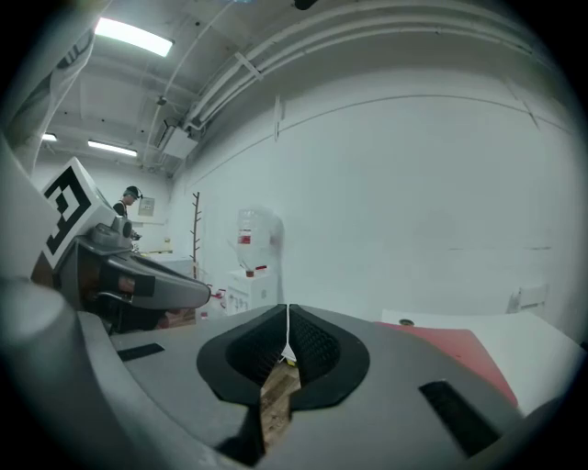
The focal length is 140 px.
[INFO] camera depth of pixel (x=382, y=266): 72.2 cm
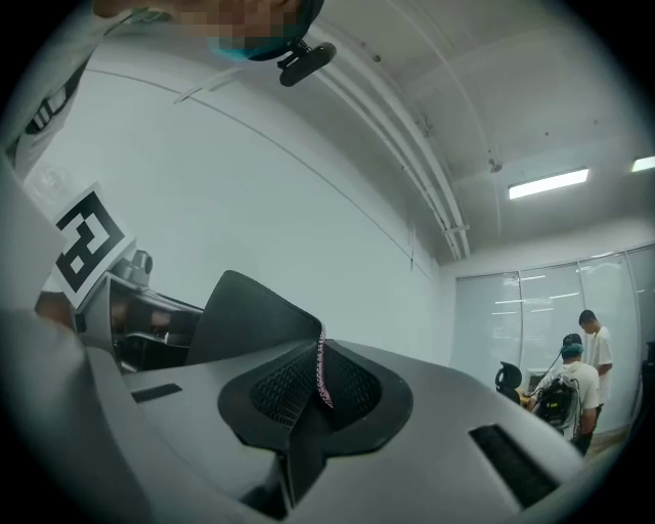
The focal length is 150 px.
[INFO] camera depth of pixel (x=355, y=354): 8.2 cm
